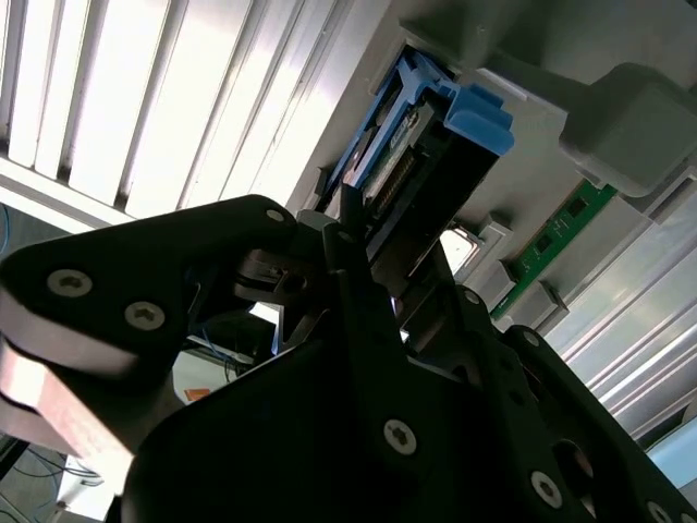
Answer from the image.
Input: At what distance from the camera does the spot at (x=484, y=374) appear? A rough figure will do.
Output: It's roughly 3 inches from the lens.
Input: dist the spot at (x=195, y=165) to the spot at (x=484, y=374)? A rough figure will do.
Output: Approximately 10 inches.
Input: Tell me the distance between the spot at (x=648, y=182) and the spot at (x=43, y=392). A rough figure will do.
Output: Around 6 inches, point to point.
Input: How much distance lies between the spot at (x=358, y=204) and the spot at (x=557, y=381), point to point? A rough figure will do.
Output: approx 3 inches
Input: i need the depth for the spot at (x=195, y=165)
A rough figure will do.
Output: Depth: 11 inches.
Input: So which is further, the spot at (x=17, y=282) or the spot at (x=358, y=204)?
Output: The spot at (x=358, y=204), by depth.
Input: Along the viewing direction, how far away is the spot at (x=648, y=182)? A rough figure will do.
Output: Estimated at 5 inches.
